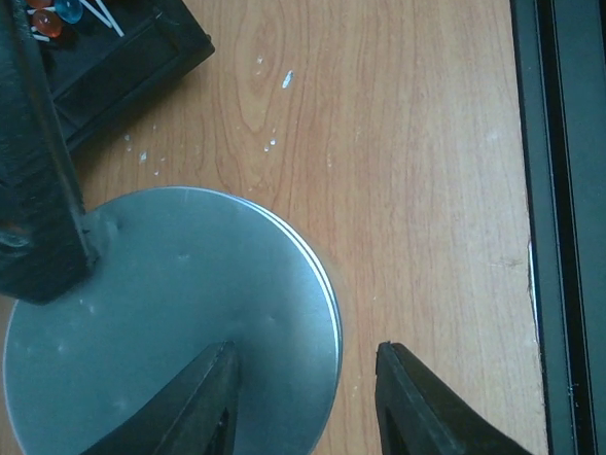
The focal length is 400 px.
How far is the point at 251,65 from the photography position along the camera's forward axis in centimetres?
21.8

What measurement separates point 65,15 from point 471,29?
22.4 centimetres

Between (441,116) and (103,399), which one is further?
(441,116)

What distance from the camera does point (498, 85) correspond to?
0.648 ft

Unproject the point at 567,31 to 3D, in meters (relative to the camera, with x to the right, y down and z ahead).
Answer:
(0.132, -0.098, 0.196)

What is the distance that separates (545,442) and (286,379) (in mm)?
150

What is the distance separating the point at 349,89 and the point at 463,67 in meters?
0.058

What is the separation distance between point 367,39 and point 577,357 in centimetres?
18.5

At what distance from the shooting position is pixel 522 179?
191 millimetres

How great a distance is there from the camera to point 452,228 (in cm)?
19.3

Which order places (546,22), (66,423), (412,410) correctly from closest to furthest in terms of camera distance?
(412,410) → (66,423) → (546,22)

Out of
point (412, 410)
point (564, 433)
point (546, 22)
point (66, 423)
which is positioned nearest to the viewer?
point (412, 410)

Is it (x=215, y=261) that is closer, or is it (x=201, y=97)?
(x=215, y=261)

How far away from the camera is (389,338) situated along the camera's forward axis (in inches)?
7.54

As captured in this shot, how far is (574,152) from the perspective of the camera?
0.623 feet

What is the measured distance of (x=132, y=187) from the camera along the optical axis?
220 mm

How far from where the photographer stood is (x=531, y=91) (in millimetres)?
196

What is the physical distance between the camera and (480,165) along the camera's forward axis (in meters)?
0.194

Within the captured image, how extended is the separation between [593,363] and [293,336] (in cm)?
16.0

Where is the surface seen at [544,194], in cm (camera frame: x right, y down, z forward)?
(11.6, -1.6, 19.0)

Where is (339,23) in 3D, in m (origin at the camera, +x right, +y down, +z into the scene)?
(0.019, -0.110, 0.214)

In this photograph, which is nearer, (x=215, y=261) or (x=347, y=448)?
(x=215, y=261)

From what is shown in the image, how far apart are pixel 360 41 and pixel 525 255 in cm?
13.6
